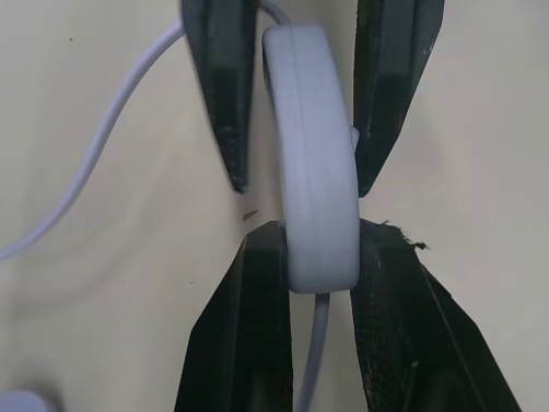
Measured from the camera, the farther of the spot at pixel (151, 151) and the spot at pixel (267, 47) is the spot at pixel (151, 151).
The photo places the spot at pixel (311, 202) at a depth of 8 cm.
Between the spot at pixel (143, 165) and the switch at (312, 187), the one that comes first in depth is the switch at (312, 187).
